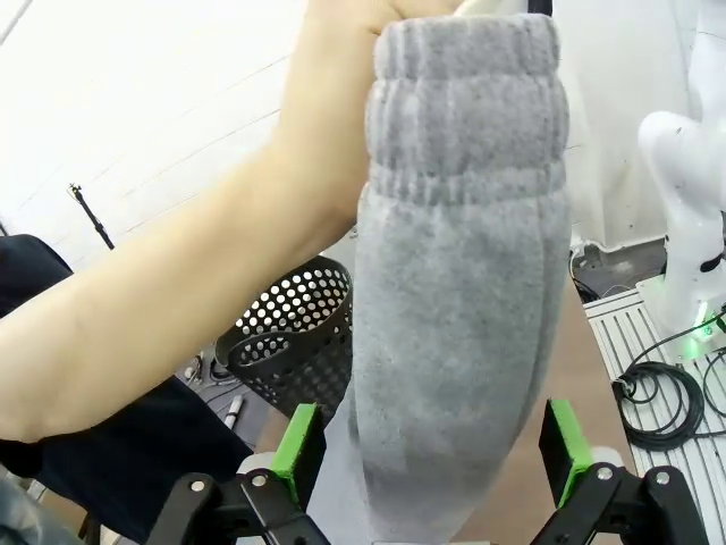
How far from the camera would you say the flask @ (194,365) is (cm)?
Not found

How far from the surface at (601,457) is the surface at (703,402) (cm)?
68

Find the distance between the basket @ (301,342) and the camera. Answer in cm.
53

